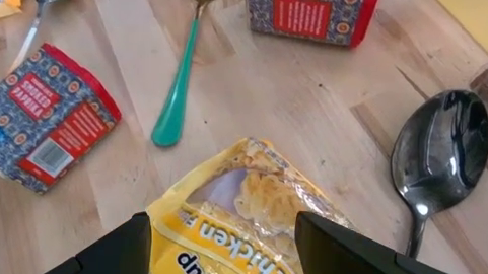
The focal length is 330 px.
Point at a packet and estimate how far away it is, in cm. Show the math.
Pixel: (36, 124)
Endpoints: (5, 79), (77, 160)
Span in the image = √((77 - 5)² + (160 - 79)²) = 108 px
Physical span ≈ 7.1 cm
Depth = focal length · physical span / span in the image = 330 · 7.1 / 108 = 21.7 cm
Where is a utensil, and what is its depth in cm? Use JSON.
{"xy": [441, 147], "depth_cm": 17.5}
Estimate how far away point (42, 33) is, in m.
0.297
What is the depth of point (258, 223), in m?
0.157
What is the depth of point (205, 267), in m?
0.154
